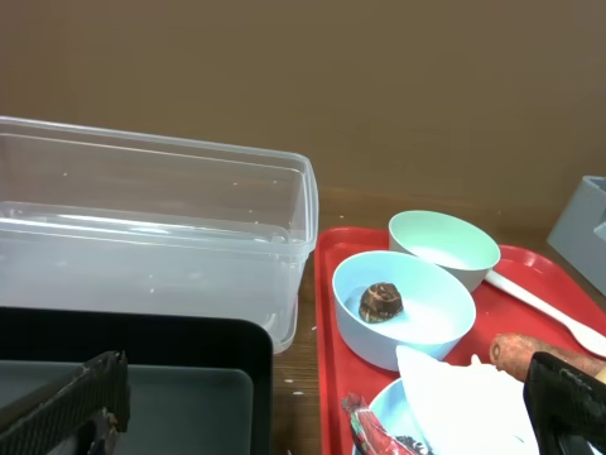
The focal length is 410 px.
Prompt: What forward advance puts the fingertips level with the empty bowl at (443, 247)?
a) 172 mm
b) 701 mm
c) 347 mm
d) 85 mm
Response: c)

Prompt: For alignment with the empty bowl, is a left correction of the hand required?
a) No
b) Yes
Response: a)

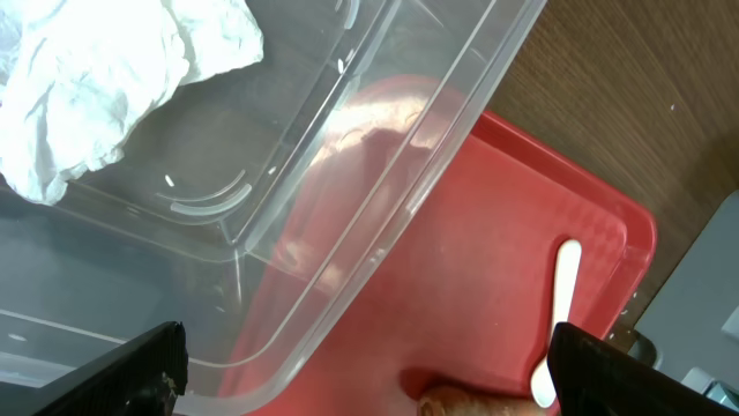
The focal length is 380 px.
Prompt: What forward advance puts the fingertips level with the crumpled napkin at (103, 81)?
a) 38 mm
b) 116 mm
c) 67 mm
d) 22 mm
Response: c)

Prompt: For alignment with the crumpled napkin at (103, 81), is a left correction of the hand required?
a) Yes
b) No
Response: a)

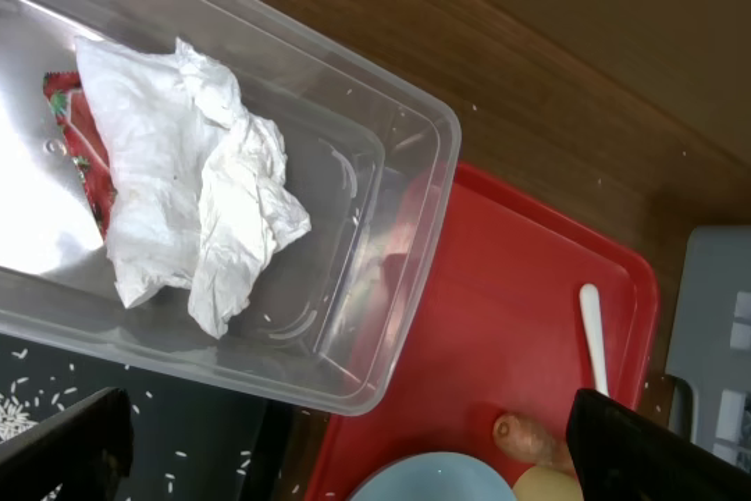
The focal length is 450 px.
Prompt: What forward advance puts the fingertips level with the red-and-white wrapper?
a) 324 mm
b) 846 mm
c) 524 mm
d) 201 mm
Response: d)

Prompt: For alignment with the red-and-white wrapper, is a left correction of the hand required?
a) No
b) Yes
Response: b)

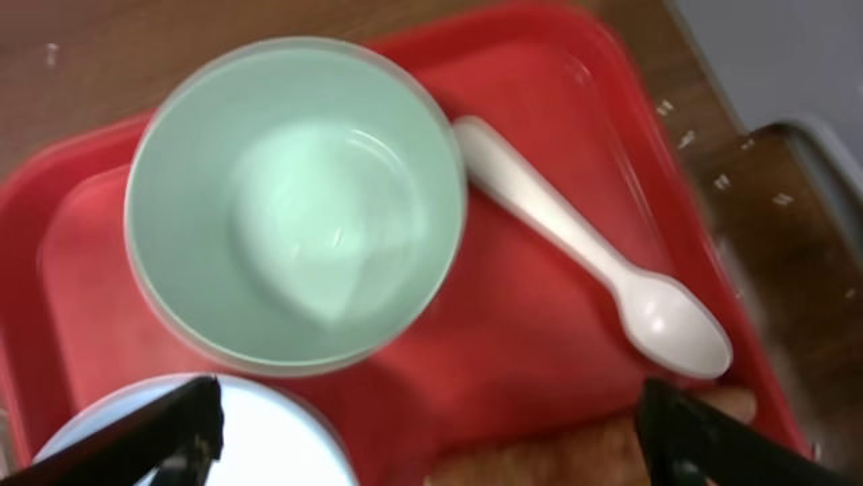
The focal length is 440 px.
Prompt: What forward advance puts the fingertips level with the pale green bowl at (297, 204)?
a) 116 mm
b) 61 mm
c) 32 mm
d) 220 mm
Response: a)

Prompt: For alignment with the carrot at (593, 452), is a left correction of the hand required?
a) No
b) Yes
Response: a)

